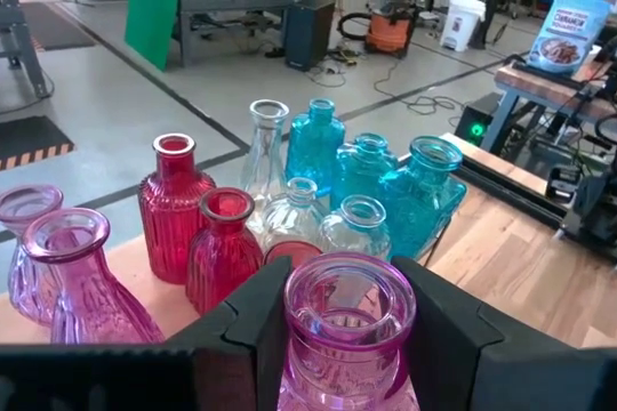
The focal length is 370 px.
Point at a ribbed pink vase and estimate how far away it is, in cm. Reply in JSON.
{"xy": [350, 297], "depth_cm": 9.5}
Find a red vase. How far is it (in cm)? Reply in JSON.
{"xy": [171, 188], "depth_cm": 27.3}
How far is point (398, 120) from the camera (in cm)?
315.1
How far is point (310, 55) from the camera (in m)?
3.656
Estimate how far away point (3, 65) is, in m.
2.771
